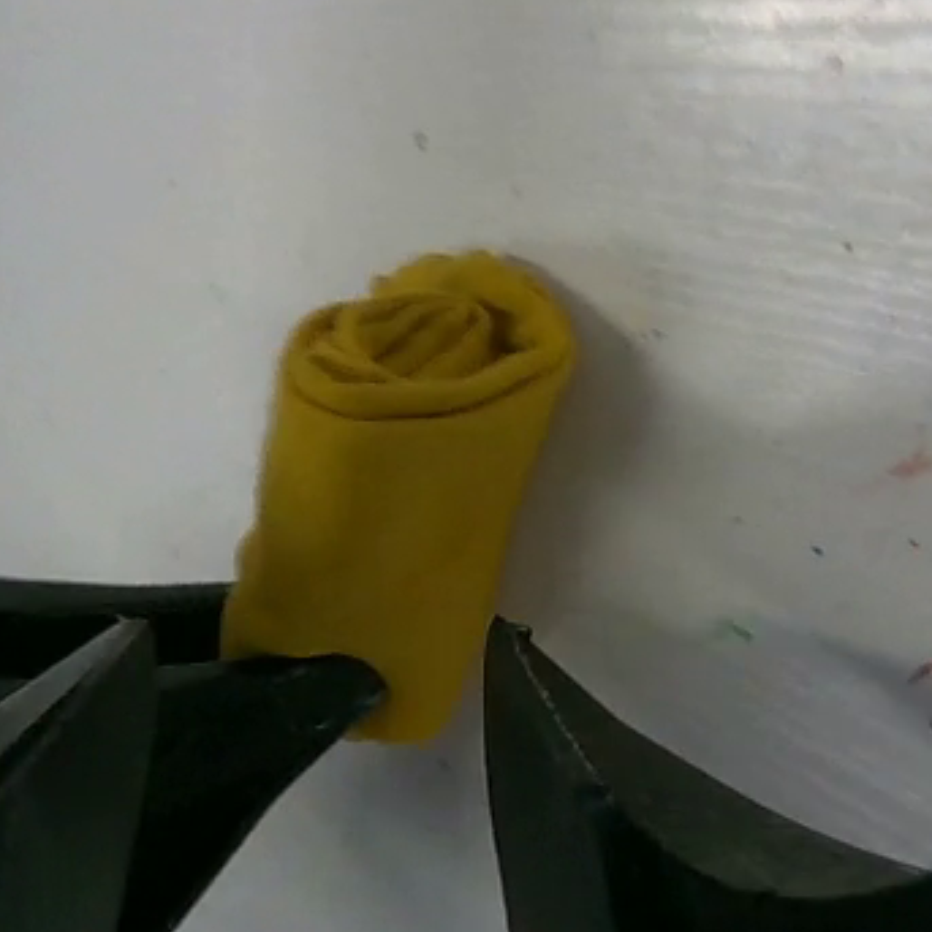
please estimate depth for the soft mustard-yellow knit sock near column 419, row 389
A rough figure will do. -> 15 centimetres
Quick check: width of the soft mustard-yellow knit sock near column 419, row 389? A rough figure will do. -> 4 centimetres
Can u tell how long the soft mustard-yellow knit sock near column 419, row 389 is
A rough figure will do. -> 7 centimetres
